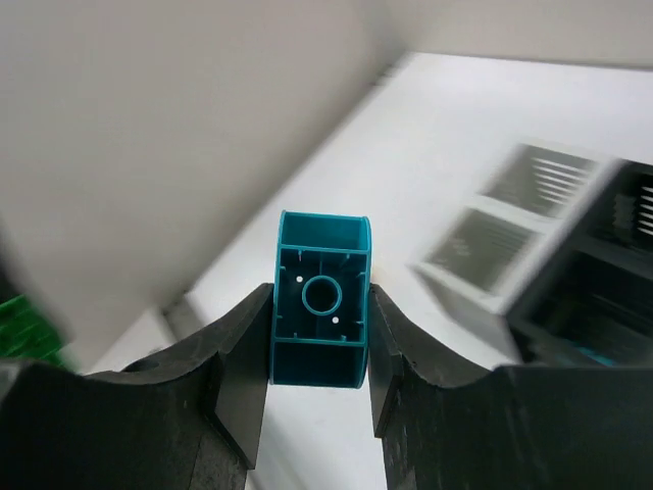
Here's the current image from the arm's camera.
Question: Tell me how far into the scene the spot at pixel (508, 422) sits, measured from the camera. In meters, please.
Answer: 0.033m.

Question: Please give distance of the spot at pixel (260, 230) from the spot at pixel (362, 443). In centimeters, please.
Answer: 44.5cm.

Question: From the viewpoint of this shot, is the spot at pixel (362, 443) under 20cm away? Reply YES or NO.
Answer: NO.

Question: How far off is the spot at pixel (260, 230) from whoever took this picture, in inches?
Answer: 30.6in.

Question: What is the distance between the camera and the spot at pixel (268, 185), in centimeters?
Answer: 84.8cm.

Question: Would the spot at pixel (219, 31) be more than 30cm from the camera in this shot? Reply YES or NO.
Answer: YES.

